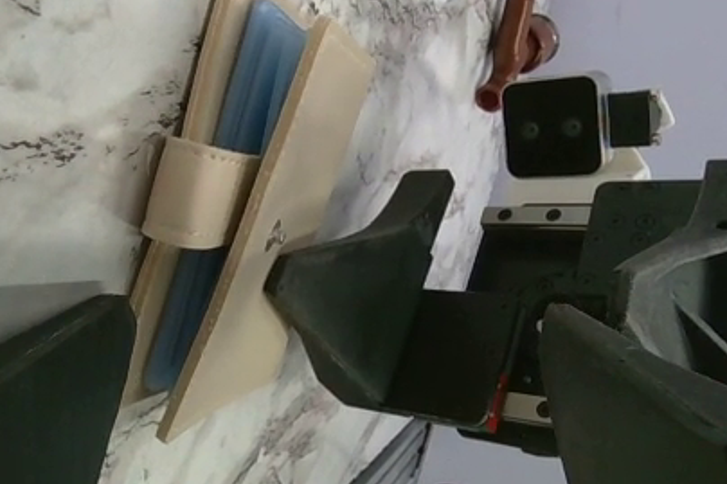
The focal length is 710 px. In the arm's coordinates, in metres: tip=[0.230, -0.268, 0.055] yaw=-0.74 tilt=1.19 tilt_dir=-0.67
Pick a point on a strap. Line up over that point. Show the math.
Strap: at (202, 180)
Spot straight below the gripper: (213, 285)
Gap right in the picture ≈ 0.009 m
Gap up in the picture ≈ 0.022 m
Picture right, in the arm's axes = (cos(yaw), sin(yaw)) = (cos(-0.74), sin(-0.74)) = (0.738, -0.674)
Picture up, in the arm's axes = (-sin(yaw), cos(yaw)) = (0.674, 0.738)
Move = gap right × picture right + gap up × picture up = 0.009 × (0.738, -0.674) + 0.022 × (0.674, 0.738) = (0.021, 0.010) m
Target = tip + move = (0.230, -0.268) + (0.021, 0.010) = (0.251, -0.258) m
Distance to move = √(0.021² + 0.010²) = 0.023 m
Lined up already (within 0.02 m)? 0.023 ≥ 0.02, so no
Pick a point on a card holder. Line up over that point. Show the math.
Card holder: at (242, 206)
Spot straight below the gripper: (213, 285)
Gap right in the picture ≈ 0.018 m
Gap up in the picture ≈ 0.007 m
Picture right, in the arm's axes = (cos(yaw), sin(yaw)) = (cos(-0.74), sin(-0.74)) = (0.738, -0.674)
Picture up, in the arm's axes = (-sin(yaw), cos(yaw)) = (0.674, 0.738)
Move = gap right × picture right + gap up × picture up = 0.018 × (0.738, -0.674) + 0.007 × (0.674, 0.738) = (0.018, -0.007) m
Target = tip + move = (0.230, -0.268) + (0.018, -0.007) = (0.248, -0.275) m
Distance to move = √(0.018² + (-0.007)²) = 0.019 m
Lined up already (within 0.02 m)? 0.019 < 0.02, so yes
